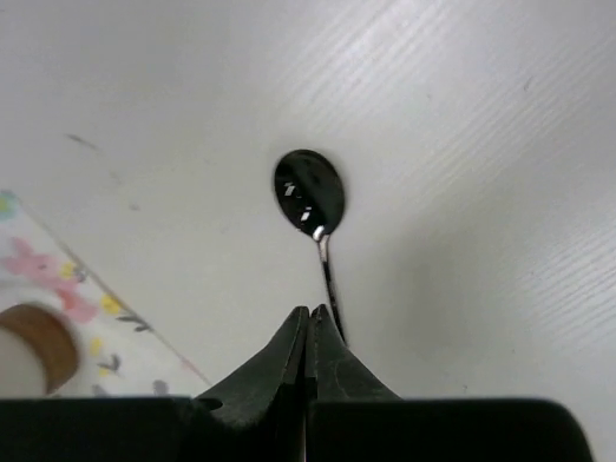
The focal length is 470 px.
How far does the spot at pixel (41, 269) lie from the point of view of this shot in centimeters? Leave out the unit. 33
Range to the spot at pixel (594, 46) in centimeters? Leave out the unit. 21
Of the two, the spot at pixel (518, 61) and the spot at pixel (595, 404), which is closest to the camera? spot at pixel (518, 61)
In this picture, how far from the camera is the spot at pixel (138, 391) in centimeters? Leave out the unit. 34
